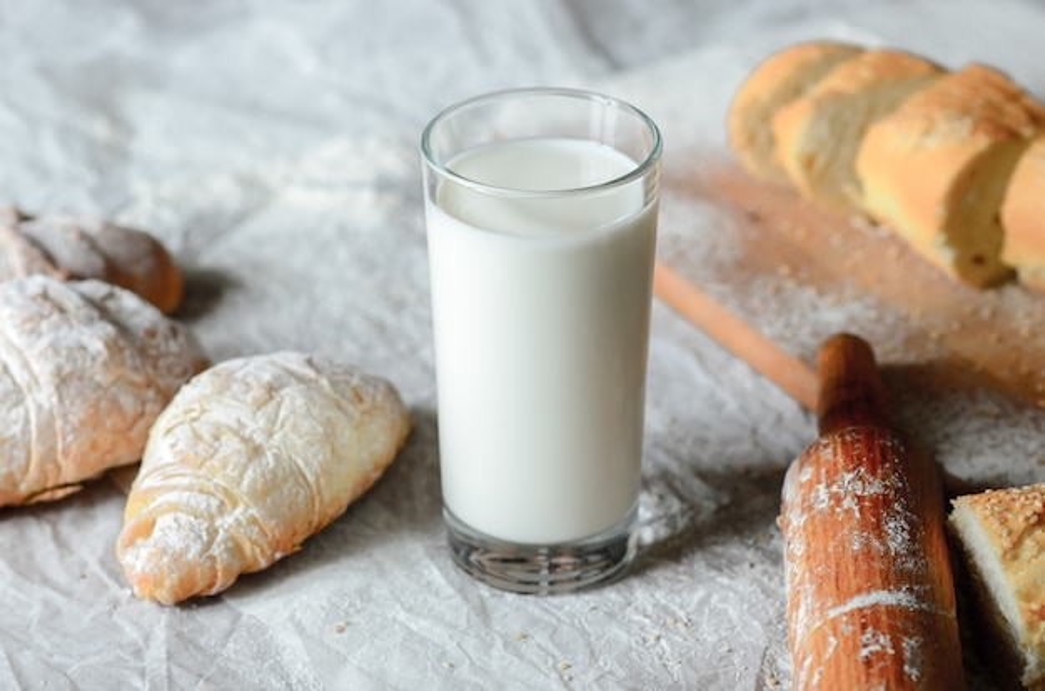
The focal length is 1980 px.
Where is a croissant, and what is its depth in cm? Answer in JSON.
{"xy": [254, 469], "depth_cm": 57.6}
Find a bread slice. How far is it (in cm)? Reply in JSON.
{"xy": [843, 122], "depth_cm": 74.9}
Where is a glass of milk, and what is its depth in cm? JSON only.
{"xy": [541, 329], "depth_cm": 54.1}
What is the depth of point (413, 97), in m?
0.927
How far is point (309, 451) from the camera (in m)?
0.587
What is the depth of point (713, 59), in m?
0.899
